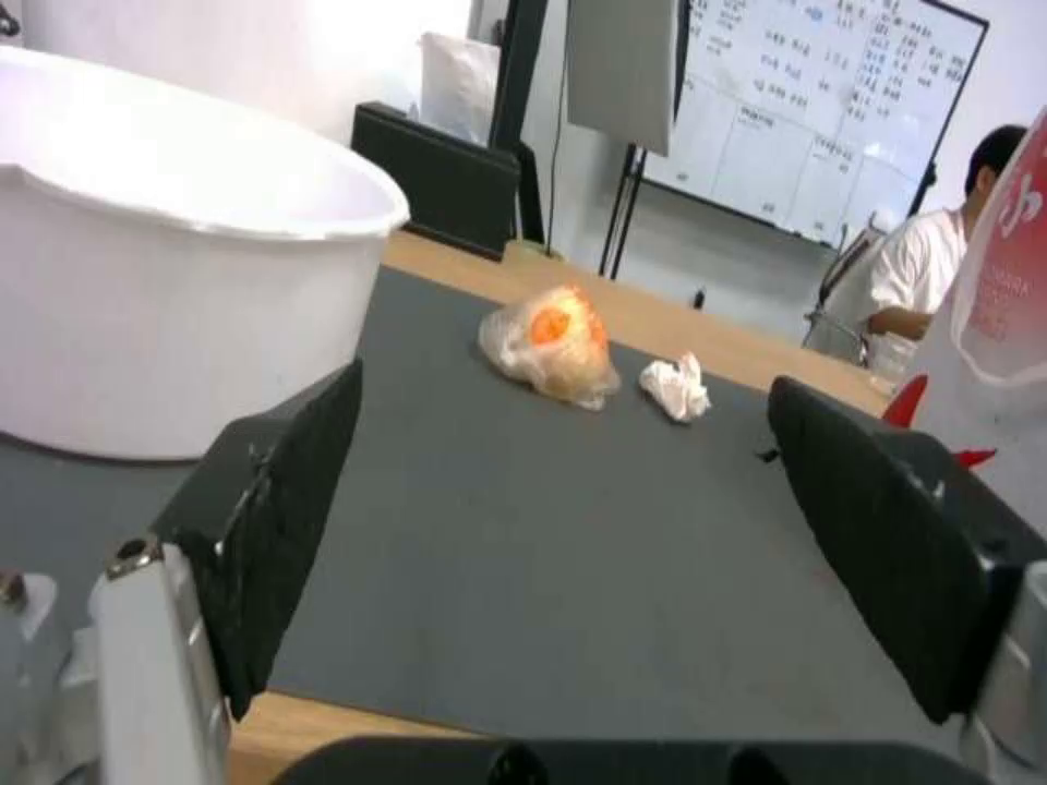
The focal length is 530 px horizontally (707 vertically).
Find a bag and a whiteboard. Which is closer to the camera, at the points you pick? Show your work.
Bag: at (546, 341), depth ≈ 38.8 cm
Whiteboard: at (816, 107), depth ≈ 271.2 cm
Depths: 38.8 < 271.2
Closer: bag
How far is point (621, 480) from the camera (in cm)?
33.7
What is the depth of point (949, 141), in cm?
279.1
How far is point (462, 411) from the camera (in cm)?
34.3
